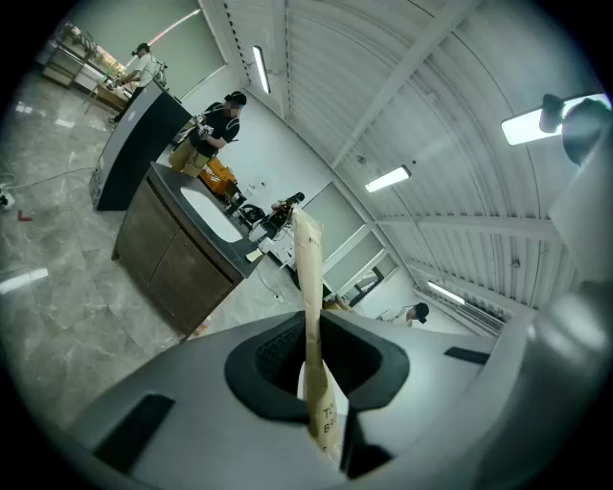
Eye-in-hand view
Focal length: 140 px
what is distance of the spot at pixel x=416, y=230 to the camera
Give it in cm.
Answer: 274.2 cm
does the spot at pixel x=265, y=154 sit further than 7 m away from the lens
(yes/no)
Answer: No
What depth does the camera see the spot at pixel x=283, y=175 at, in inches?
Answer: 140.4 in
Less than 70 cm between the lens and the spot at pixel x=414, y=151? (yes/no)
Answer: No
